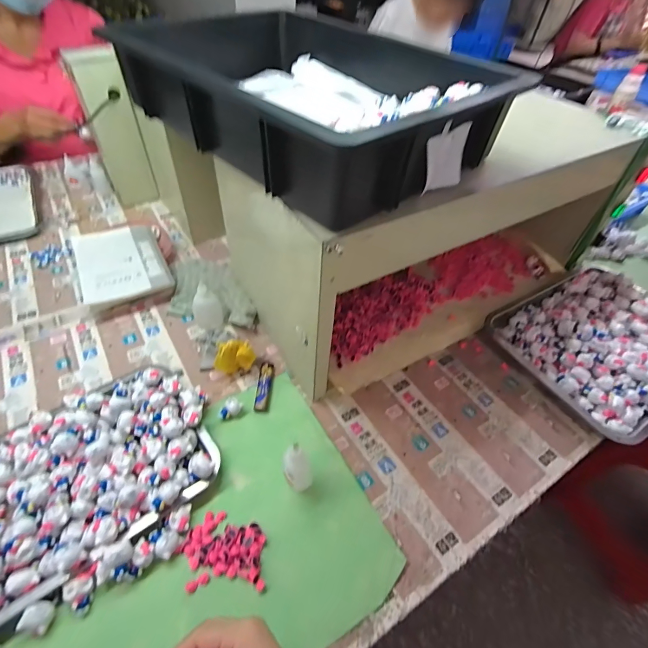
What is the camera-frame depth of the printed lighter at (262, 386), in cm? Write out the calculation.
Edges: (268, 361), (260, 412)
True size parallel to the image plane ≈ 7.6 cm
Size in pixels = √((268 − 260)² + (412 − 361)²) = 52 px
Focal length ≈ 370 px
Depth = focal length × true size ÷ size in pixels = 370 × 7.6 ÷ 52 = 54.1 cm
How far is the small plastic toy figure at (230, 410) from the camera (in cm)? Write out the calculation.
Edges: (220, 410), (242, 410)
True size parallel to the image plane ≈ 3.1 cm
Size in pixels = 242 − 220 = 22 px
Depth = focal length × true size ÷ size in pixels = 370 × 3.1 ÷ 22 = 52.1 cm
